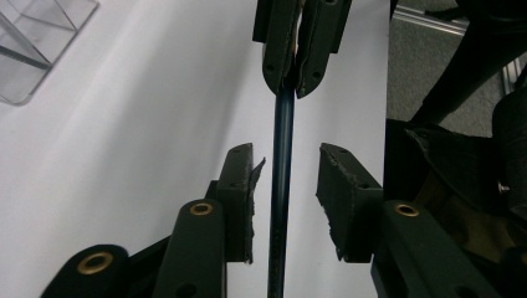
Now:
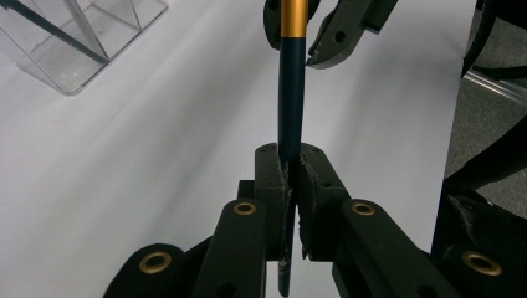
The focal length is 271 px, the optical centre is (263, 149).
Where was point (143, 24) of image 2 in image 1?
[78, 24]
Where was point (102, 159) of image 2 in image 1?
[66, 156]
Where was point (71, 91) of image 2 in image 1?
[20, 101]
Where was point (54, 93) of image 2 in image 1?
[4, 106]
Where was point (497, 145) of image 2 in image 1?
[445, 77]
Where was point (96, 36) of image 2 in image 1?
[32, 45]
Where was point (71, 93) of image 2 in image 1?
[21, 103]
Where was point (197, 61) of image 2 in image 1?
[138, 50]
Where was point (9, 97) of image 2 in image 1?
out of view
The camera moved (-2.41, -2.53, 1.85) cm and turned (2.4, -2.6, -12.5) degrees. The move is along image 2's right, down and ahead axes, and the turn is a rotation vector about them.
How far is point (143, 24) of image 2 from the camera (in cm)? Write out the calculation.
In image 1: (78, 24)
Lens distortion: small
Without the rotation = (78, 24) rotated by (-2.4, 2.6, 12.5) degrees = (127, 7)
Disparity in y = 7 - 24 = -17 px
Pixels from centre = 7 - 149 = -142 px
Depth = (focal length · move down - pixels from centre · move ahead) / disparity = (271 · (-2.53) - (-142) · 1.85) / (-17) = (-685.63 - (-262.7)) / (-17) = -422.93 / (-17) = 24.9 cm
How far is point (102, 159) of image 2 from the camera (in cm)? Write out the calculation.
In image 1: (66, 156)
Lens distortion: small
Without the rotation = (66, 156) rotated by (-2.4, 2.6, 12.5) degrees = (86, 127)
Disparity in y = 127 - 159 = -32 px
Pixels from centre = 127 - 149 = -22 px
Depth = (focal length · move down - pixels from centre · move ahead) / disparity = (271 · (-2.53) - (-22) · 1.85) / (-32) = (-685.63 - (-40.7)) / (-32) = -644.93 / (-32) = 20.2 cm
